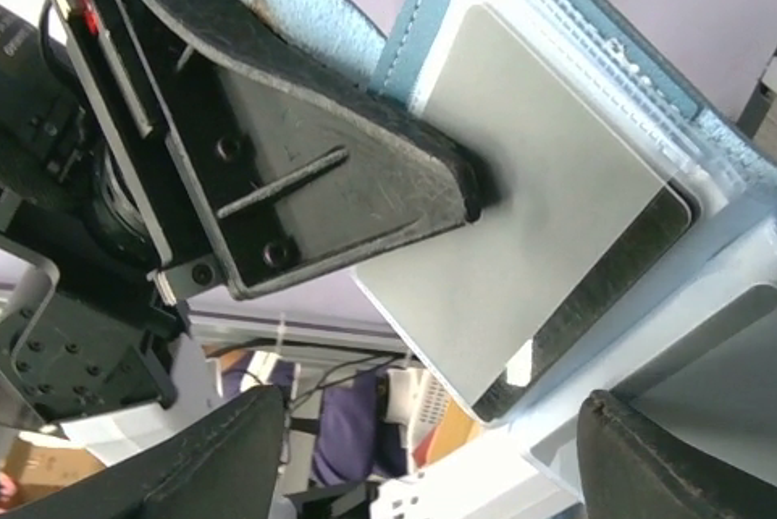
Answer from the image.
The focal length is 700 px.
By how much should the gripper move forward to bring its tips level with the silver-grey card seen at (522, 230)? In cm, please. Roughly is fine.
2
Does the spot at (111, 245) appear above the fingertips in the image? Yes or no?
yes
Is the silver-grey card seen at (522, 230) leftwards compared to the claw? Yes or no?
no
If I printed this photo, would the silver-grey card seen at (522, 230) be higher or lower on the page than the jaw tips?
higher
